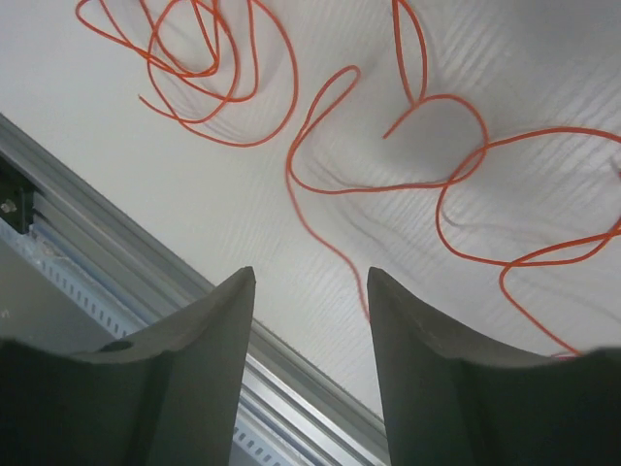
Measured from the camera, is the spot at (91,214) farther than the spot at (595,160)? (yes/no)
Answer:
Yes.
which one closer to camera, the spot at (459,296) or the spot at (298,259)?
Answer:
spot at (459,296)
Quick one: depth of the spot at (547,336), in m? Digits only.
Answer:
0.215
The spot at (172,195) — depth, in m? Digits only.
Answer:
0.288
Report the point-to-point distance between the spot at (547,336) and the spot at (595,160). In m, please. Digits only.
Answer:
0.100
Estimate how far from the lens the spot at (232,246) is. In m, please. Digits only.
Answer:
0.283
